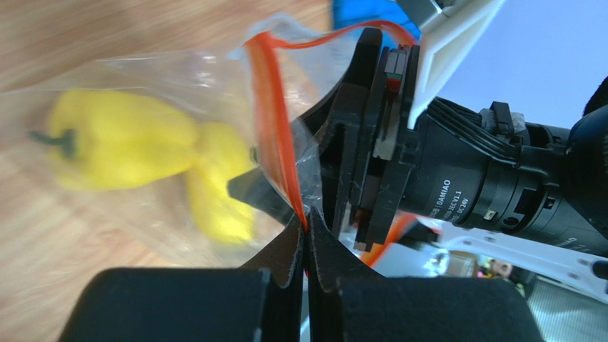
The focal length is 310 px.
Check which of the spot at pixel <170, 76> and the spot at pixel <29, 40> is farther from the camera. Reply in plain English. The spot at pixel <170, 76>, it's more distant.
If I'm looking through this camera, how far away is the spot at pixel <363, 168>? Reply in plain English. 14 cm from the camera.
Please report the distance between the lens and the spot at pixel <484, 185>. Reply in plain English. Approximately 14 cm.
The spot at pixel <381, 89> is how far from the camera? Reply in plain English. Its depth is about 13 cm.
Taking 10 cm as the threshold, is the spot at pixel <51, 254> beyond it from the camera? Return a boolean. true
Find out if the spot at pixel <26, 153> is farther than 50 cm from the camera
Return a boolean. false
